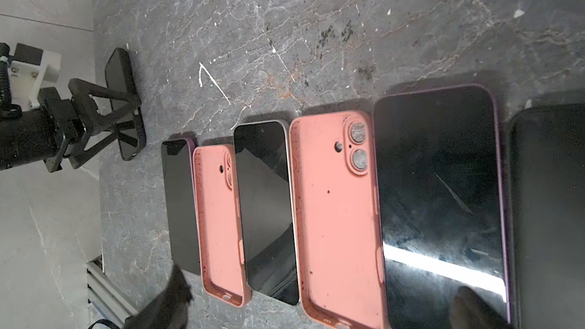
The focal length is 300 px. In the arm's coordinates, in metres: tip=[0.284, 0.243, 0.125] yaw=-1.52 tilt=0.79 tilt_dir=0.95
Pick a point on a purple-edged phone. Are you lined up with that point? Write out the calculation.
Purple-edged phone: at (435, 128)
Spot straight below the gripper: (430, 215)
Gap right in the picture ≈ 0.004 m
Gap up in the picture ≈ 0.050 m
Picture right, in the arm's axes = (cos(yaw), sin(yaw)) = (cos(-1.52), sin(-1.52)) = (0.051, -0.999)
Picture up, in the arm's axes = (-sin(yaw), cos(yaw)) = (0.999, 0.051)
Move = gap right × picture right + gap up × picture up = 0.004 × (0.051, -0.999) + 0.050 × (0.999, 0.051) = (0.050, -0.001) m
Goal = tip + move = (0.284, 0.243) + (0.050, -0.001) = (0.334, 0.242) m
Distance to move = √(0.050² + (-0.001)²) = 0.050 m
Lined up (within 0.02 m)? 0.050 ≥ 0.02, so no
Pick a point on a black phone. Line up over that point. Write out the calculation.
Black phone: at (263, 137)
Spot straight below the gripper: (430, 215)
Gap right in the picture ≈ -0.140 m
Gap up in the picture ≈ 0.042 m
Picture right, in the arm's axes = (cos(yaw), sin(yaw)) = (cos(-1.52), sin(-1.52)) = (0.051, -0.999)
Picture up, in the arm's axes = (-sin(yaw), cos(yaw)) = (0.999, 0.051)
Move = gap right × picture right + gap up × picture up = -0.140 × (0.051, -0.999) + 0.042 × (0.999, 0.051) = (0.035, 0.142) m
Goal = tip + move = (0.284, 0.243) + (0.035, 0.142) = (0.319, 0.385) m
Distance to move = √(0.035² + 0.142²) = 0.146 m
Lined up already (within 0.02 m)? 0.146 ≥ 0.02, so no
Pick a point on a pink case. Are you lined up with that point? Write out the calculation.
Pink case: at (337, 215)
Spot straight below the gripper: (430, 215)
Gap right in the picture ≈ -0.070 m
Gap up in the picture ≈ -0.011 m
Picture right, in the arm's axes = (cos(yaw), sin(yaw)) = (cos(-1.52), sin(-1.52)) = (0.051, -0.999)
Picture up, in the arm's axes = (-sin(yaw), cos(yaw)) = (0.999, 0.051)
Move = gap right × picture right + gap up × picture up = -0.070 × (0.051, -0.999) + (-0.011) × (0.999, 0.051) = (-0.015, 0.069) m
Goal = tip + move = (0.284, 0.243) + (-0.015, 0.069) = (0.269, 0.312) m
Distance to move = √((-0.015)² + 0.069²) = 0.071 m
Lined up (within 0.02 m)? 0.071 ≥ 0.02, so no
